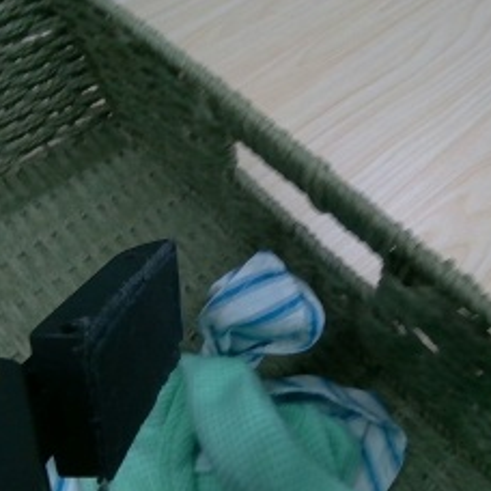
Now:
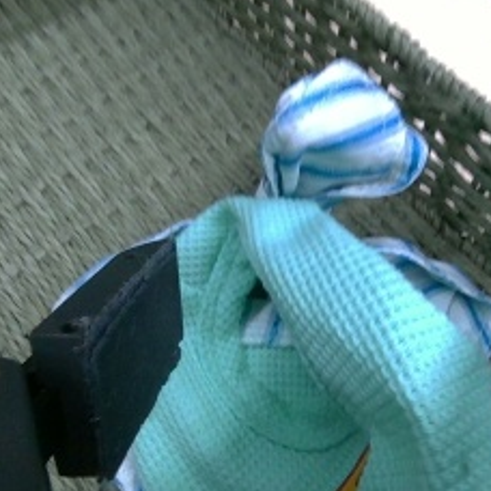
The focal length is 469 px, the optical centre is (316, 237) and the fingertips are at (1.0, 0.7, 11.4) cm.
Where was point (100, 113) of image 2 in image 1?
[82, 270]
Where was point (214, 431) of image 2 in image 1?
out of view
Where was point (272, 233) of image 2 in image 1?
[205, 393]
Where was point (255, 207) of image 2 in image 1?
[196, 367]
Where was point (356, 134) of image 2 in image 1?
[266, 314]
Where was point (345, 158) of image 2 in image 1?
[261, 329]
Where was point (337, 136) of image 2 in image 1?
[251, 317]
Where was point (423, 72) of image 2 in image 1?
[318, 256]
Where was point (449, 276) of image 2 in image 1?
[360, 405]
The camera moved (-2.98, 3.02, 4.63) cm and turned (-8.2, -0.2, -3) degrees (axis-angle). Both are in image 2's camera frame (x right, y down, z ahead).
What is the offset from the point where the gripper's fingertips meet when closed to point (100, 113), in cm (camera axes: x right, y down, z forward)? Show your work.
Same point in image 1: (82, 270)
Lens distortion: small
Without the rotation = (82, 270) rotated by (8.2, 0.2, 3) degrees = (84, 191)
Disparity in y = 191 − 113 = 78 px
Pixels from centre = 191 − 237 = -46 px
Depth = (focal length × move down − pixels from centre × move ahead) ÷ disparity = (469 × 3.02 − (-46) × 4.63) ÷ 78 = (1416.38 − (-212.98)) ÷ 78 = 1629.36 ÷ 78 = 20.9 cm
Right of the camera = (x − centre x) × depth ÷ focal length = (100 − 316) × 20.9 ÷ 469 = -9.6 cm
Down from the camera = (y − centre y) × depth ÷ focal length = (113 − 237) × 20.9 ÷ 469 = -5.5 cm
From the fingertips = (right, down, depth) − fingertips = (-9.6, -5.5, 20.9) − (1.0, 0.7, 11.4) = (-10.6, -6.2, 9.5) cm
Between the fingers? no
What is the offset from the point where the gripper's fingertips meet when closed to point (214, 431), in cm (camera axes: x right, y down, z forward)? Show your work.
Same point in image 1: out of view, so can't triangulate
Estimated depth ≈ 15.0 cm
Right of the camera = (x − centre x) × depth ÷ focal length = (214 − 316) × 15.0 ÷ 469 = -3.3 cm
Down from the camera = (y − centre y) × depth ÷ focal length = (431 − 237) × 15.0 ÷ 469 = 6.2 cm
From the fingertips = (right, down, depth) − fingertips = (-3.3, 6.2, 15.0) − (1.0, 0.7, 11.4) = (-4.3, 5.5, 3.6) cm
Between the fingers? no
